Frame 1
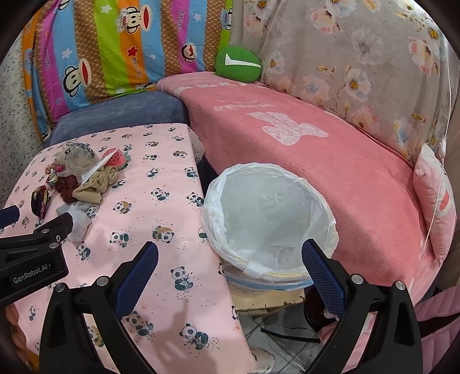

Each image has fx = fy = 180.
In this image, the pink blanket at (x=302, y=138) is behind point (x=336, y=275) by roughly 42.9cm.
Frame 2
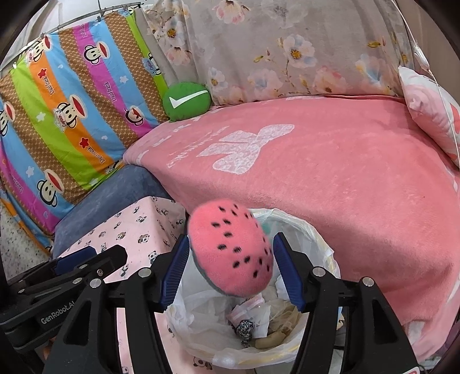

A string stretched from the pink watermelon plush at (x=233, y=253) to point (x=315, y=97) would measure 84.0cm.
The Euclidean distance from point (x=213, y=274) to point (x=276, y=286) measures 32.9cm.
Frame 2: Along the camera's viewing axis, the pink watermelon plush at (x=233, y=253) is 10.1cm out.
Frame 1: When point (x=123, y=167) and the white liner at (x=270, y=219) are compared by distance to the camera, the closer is point (x=123, y=167).
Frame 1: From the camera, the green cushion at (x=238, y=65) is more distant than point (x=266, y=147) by 60.0cm.
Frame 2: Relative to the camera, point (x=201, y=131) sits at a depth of 76.6cm.
